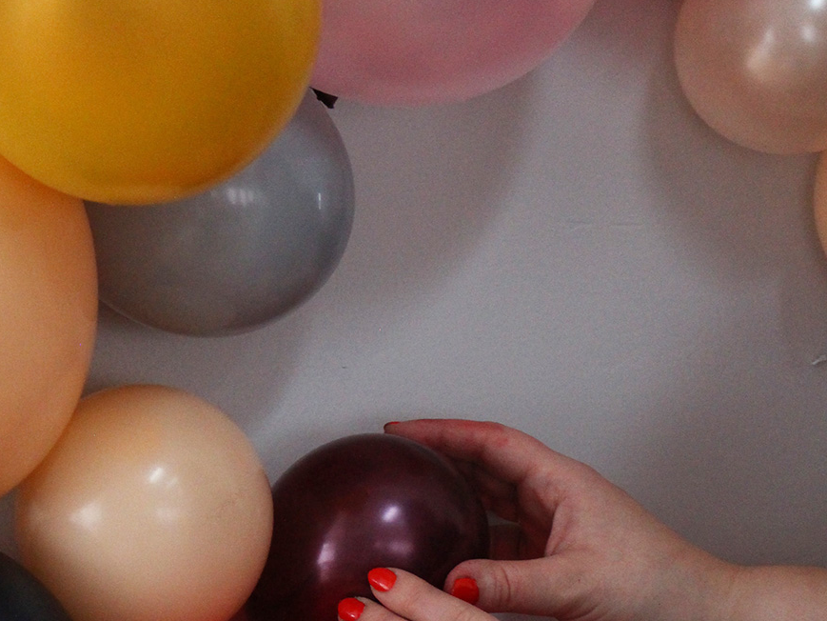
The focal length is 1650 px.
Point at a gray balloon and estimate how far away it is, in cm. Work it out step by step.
Pixel: (234, 238)
Endpoints: (111, 306), (351, 176)
Span in the image = √((351 − 111)² + (306 − 176)²) = 273 px
Real span ≈ 14.0 cm
Depth = focal length × real span / span in the image = 1650 × 14.0 / 273 = 84.6 cm
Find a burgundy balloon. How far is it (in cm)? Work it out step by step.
Pixel: (362, 528)
Endpoints: (247, 605), (463, 478)
Span in the image = √((463 − 247)² + (605 − 478)²) = 251 px
Real span ≈ 13.5 cm
Depth = focal length × real span / span in the image = 1650 × 13.5 / 251 = 88.7 cm
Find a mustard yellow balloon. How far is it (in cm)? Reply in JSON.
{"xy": [129, 9], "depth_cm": 67.1}
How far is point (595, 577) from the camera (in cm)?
95.2
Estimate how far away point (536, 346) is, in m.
1.06
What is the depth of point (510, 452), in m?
0.99
